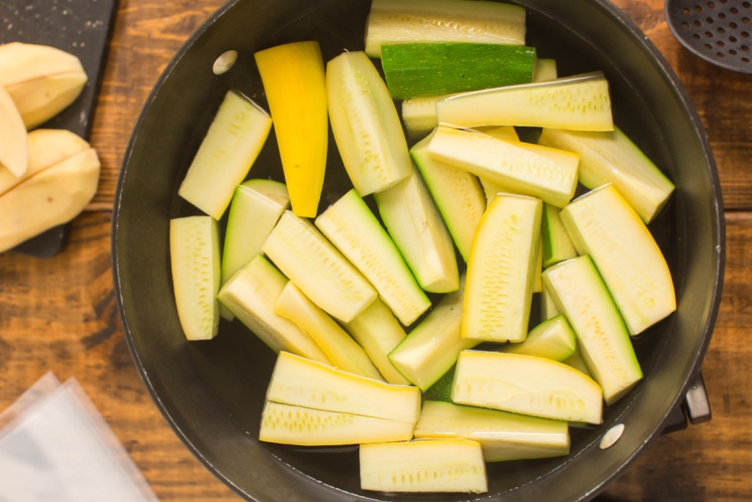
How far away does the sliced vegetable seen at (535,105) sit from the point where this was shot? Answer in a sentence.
The estimated depth of the sliced vegetable seen at (535,105) from the camera is 50.1 cm.
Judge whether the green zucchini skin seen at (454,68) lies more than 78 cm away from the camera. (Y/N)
N.
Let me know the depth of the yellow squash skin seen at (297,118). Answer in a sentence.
In this image, the depth of the yellow squash skin seen at (297,118) is roughly 52.0 cm.
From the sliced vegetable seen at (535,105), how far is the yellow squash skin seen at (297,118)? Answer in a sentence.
The distance of the sliced vegetable seen at (535,105) from the yellow squash skin seen at (297,118) is about 11.9 cm.
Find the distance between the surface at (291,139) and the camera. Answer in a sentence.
The distance between the lens and the surface at (291,139) is 52.0 cm.
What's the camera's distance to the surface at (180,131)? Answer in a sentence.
The surface at (180,131) sits 53.4 cm from the camera.
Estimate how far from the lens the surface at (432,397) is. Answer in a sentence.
The z-distance from the camera to the surface at (432,397) is 53.3 cm.
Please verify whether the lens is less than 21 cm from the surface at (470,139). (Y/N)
N.
